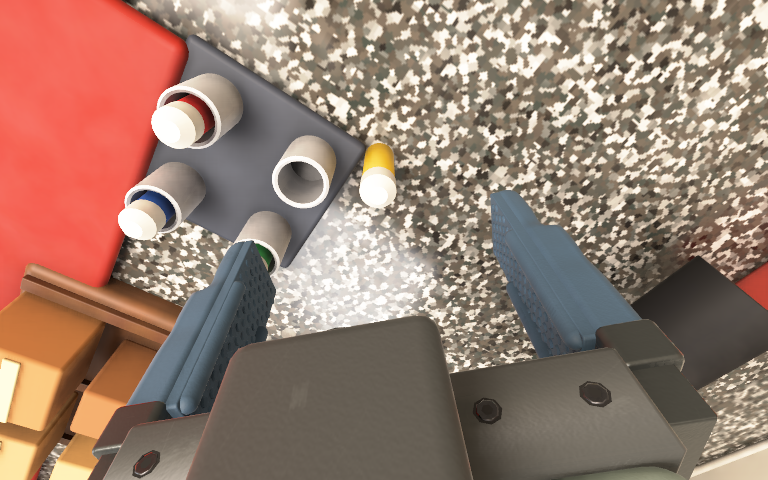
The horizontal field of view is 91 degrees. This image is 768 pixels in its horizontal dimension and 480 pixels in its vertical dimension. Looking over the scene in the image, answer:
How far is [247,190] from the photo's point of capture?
0.241 metres

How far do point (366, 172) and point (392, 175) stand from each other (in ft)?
0.044

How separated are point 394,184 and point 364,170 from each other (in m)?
0.023

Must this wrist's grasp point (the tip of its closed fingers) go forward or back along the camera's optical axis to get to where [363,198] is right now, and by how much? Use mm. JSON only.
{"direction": "forward", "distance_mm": 38}

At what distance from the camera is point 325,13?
0.197 m

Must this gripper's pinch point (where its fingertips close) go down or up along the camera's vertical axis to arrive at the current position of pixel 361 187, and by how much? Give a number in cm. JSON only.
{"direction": "up", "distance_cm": 2.9}

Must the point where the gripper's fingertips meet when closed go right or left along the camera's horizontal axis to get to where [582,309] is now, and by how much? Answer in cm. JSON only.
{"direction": "right", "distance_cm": 5.0}

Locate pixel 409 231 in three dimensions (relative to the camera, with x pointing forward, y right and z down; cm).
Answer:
(26.6, 1.8, -0.6)

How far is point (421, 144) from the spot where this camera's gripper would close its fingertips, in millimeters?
100

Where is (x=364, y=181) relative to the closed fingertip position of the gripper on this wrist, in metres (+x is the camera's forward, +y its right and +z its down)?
(0.033, -0.007, -0.031)

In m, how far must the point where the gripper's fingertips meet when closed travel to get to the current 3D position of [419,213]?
0.106

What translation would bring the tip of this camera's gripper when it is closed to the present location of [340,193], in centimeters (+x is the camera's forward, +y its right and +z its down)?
(9.3, -2.5, -3.3)

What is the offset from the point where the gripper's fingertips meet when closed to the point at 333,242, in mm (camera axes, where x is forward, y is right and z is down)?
(113, -33, 0)

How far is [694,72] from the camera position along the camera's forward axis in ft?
0.691

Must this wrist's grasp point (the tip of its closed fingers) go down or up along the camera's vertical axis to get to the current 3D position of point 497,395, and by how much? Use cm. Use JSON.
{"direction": "down", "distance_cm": 2.5}

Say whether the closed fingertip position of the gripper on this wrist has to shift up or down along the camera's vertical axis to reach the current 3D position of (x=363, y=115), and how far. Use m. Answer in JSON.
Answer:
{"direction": "up", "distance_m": 0.075}

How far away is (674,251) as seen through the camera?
0.274 metres

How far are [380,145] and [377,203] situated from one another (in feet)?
0.170

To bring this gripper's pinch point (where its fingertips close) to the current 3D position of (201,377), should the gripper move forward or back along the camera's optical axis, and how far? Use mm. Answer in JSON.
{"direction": "back", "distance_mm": 59}

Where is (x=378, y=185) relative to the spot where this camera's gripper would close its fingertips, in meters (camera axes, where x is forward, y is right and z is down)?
(0.030, 0.000, -0.029)
